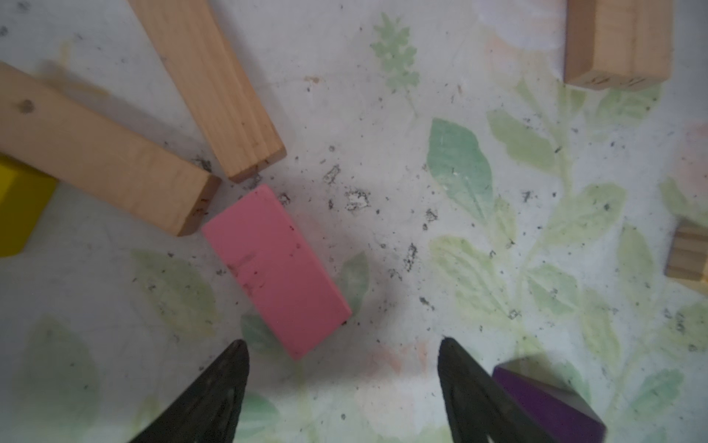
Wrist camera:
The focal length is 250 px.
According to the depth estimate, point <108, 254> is 3.9 inches from the camera.
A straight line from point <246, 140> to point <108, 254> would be 2.8 inches long.
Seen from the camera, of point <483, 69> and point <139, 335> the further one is point <483, 69>.
